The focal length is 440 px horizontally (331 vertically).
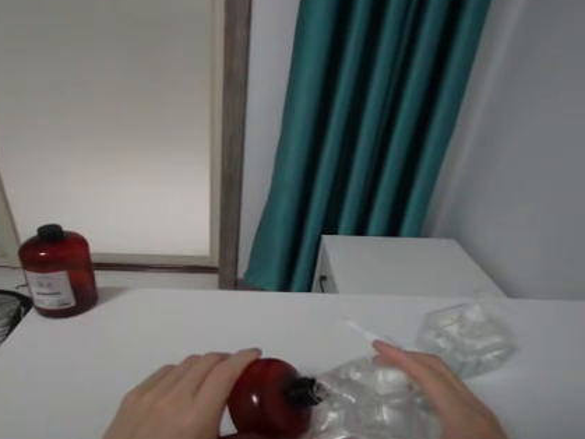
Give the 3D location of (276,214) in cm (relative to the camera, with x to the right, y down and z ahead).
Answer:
(-5.2, -2.5, 135.8)

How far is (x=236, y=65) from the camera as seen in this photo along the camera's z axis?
44.81 inches

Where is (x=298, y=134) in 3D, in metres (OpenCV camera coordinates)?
(0.014, -0.305, 1.151)

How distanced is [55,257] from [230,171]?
0.901 metres

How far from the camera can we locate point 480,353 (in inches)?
20.29

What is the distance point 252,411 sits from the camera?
12.42 inches

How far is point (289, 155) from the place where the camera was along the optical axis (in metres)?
1.206

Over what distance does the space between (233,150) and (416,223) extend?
0.638 m

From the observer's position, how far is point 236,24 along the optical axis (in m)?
1.059

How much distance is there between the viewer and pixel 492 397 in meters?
0.509

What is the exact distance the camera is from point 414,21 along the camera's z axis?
3.171 ft

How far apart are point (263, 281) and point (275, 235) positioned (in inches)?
11.16

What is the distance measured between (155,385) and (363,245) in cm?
94.0

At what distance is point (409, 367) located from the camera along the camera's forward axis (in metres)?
0.322

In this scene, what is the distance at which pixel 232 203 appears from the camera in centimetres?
144.6

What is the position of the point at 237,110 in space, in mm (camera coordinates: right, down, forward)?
(-158, -413, 1212)
